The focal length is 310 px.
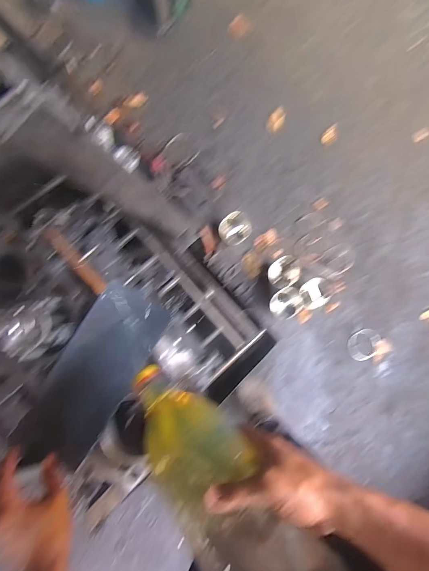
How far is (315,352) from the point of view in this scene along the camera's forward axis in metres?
1.05

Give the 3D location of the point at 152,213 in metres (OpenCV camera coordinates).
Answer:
(-0.108, -0.128, 0.559)

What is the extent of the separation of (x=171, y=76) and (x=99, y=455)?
1.12m

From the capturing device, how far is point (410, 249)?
3.619 feet

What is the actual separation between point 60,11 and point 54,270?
1.04m

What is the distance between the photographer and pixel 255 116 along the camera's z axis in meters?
1.08

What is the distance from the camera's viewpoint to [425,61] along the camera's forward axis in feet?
3.79

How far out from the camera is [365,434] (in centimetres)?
104.6

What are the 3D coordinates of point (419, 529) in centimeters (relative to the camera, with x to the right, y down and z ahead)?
(17.5, 20.8, 25.9)

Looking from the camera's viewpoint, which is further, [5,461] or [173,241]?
[173,241]

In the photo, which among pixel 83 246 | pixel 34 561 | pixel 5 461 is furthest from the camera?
pixel 83 246

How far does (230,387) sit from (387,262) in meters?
0.71

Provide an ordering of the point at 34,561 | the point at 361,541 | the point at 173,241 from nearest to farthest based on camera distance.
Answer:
the point at 361,541, the point at 34,561, the point at 173,241

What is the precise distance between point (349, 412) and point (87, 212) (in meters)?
1.01

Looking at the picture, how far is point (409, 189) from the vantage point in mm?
1166

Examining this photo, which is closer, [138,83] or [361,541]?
[361,541]

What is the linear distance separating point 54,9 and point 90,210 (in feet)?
2.84

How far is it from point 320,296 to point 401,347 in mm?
371

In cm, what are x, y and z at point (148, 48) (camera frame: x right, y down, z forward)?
(-21.9, -78.9, 104.7)

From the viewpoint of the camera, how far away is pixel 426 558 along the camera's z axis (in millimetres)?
252

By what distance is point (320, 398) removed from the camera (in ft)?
3.43

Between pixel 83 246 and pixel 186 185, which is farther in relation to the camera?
pixel 186 185

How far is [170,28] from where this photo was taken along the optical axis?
104.5 centimetres
